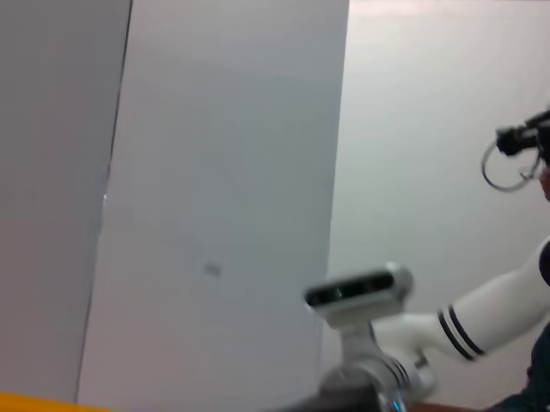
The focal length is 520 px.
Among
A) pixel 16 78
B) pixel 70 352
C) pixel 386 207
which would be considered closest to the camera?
pixel 16 78

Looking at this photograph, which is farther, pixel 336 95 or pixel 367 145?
pixel 367 145

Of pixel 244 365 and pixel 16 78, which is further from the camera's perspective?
pixel 244 365

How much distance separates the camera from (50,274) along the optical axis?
2.496 feet

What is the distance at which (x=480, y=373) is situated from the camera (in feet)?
8.68

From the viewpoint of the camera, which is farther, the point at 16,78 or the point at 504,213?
the point at 504,213

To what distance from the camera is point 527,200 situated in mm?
2799

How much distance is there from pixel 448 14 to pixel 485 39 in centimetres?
24.7

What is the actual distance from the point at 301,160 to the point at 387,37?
7.408 ft

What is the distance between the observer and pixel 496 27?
2950 mm

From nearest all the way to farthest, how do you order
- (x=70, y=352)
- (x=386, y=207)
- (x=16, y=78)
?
(x=16, y=78)
(x=70, y=352)
(x=386, y=207)

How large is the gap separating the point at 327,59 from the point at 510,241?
2.18m

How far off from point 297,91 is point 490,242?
214.1 cm

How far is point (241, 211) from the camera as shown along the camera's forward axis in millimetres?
921

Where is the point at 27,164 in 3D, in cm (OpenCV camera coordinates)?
(-31.4, -5.8, 68.5)

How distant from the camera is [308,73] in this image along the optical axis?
0.95m

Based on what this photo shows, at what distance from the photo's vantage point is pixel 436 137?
111.00 inches

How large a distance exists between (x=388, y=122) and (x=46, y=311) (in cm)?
235.6

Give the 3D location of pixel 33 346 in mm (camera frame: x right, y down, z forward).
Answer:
(-330, 193, 738)

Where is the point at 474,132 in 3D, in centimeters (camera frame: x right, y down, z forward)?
(110.3, -41.1, 283.5)

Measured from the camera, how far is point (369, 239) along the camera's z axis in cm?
270.4

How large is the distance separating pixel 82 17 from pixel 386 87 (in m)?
2.30

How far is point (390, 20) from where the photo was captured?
2.96 m
